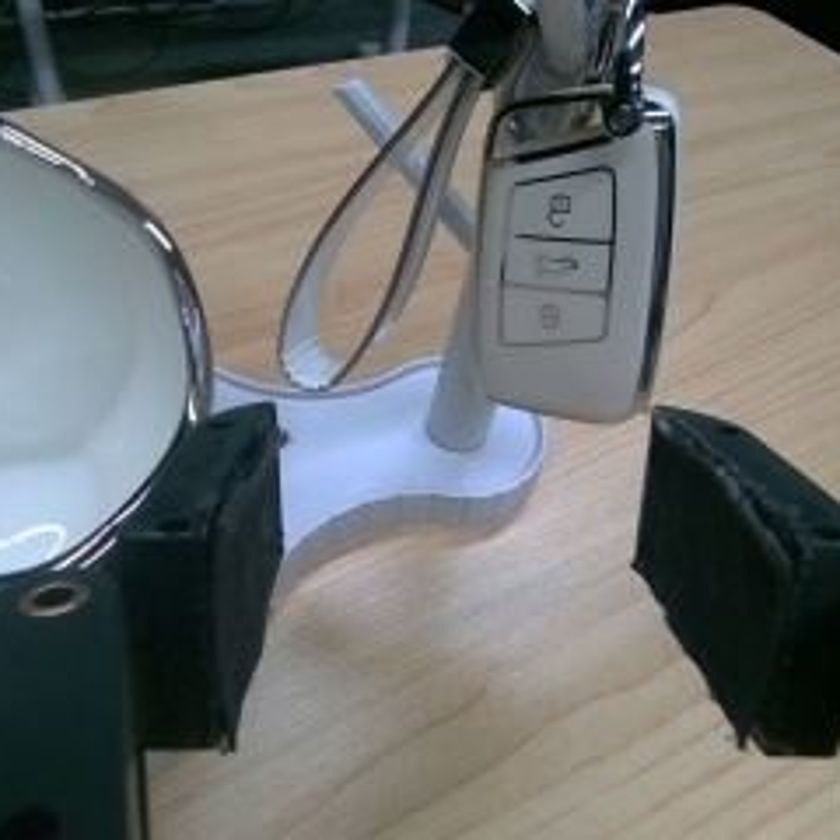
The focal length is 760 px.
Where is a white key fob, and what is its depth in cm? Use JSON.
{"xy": [575, 236], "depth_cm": 14.4}
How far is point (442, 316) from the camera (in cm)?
29.5
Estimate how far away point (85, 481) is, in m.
0.210
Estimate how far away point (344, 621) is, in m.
0.210
